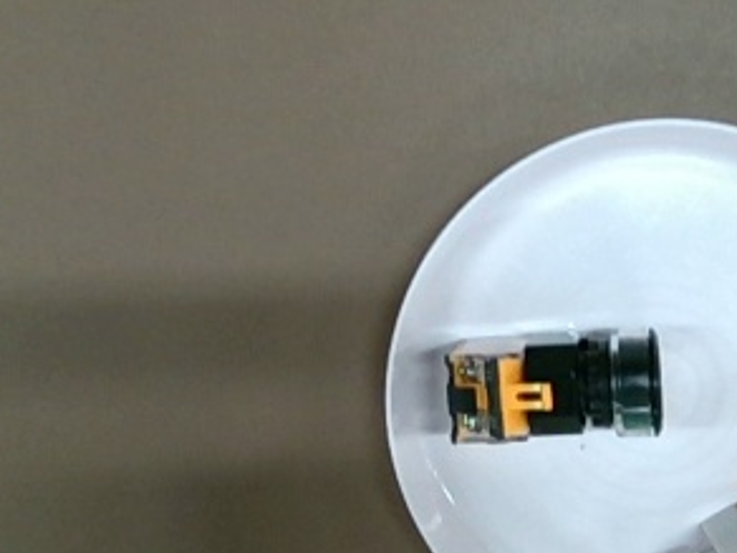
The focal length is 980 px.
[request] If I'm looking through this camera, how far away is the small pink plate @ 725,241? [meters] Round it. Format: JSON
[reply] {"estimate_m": 0.32}
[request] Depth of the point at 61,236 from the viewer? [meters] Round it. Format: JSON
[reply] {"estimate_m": 0.35}
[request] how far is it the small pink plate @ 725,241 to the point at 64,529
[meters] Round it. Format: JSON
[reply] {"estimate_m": 0.25}
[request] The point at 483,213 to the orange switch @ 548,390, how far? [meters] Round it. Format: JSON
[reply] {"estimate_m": 0.06}
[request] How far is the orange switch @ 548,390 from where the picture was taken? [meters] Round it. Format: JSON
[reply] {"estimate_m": 0.30}
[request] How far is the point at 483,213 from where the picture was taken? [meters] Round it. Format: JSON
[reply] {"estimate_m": 0.32}
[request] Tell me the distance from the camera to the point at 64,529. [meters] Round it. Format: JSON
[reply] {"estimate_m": 0.36}
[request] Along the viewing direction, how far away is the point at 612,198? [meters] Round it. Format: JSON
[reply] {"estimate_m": 0.32}
